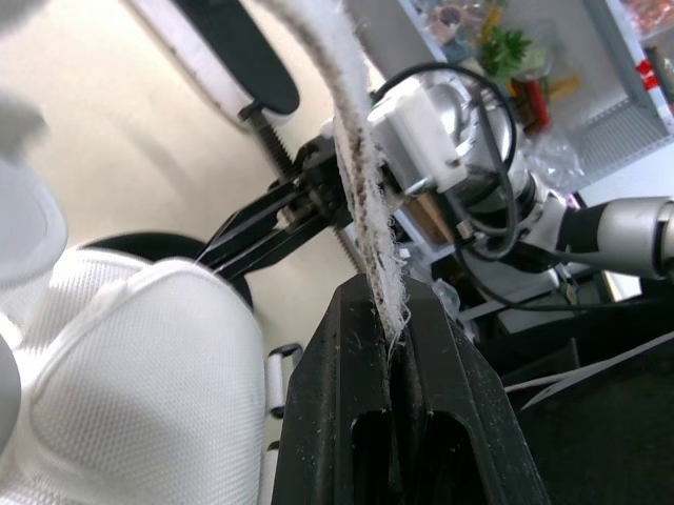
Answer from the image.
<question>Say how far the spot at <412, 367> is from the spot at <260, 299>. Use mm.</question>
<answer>198 millimetres</answer>
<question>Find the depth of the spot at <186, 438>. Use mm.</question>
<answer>122 millimetres.</answer>
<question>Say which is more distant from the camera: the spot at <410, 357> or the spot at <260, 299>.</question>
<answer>The spot at <260, 299> sits farther back.</answer>
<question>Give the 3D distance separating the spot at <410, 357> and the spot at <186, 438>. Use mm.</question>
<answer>90 millimetres</answer>
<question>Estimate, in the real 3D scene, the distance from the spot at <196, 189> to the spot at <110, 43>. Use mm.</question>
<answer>Around 103 millimetres, point to point.</answer>
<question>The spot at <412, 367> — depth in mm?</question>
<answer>Roughly 63 millimetres from the viewpoint.</answer>
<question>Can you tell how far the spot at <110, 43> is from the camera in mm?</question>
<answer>About 247 millimetres from the camera.</answer>
